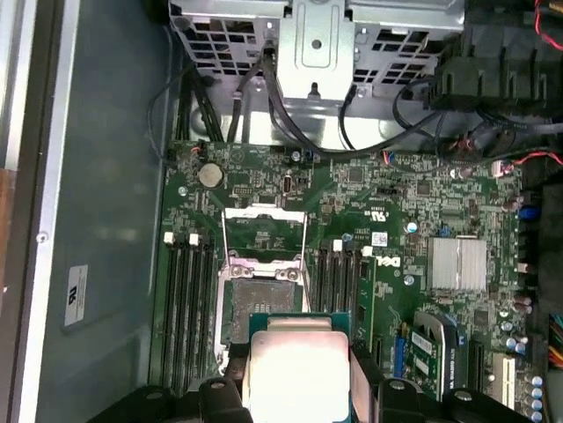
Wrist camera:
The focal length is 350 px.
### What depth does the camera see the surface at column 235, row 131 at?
Roughly 31.6 cm.

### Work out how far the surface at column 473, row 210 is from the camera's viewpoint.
I'd estimate 29.2 cm.

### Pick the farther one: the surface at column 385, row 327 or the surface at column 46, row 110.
The surface at column 385, row 327 is farther.

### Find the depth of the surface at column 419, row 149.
That's 31.1 cm.

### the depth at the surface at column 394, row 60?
It's about 26.7 cm away.

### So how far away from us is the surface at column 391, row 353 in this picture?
I'd estimate 28.6 cm.

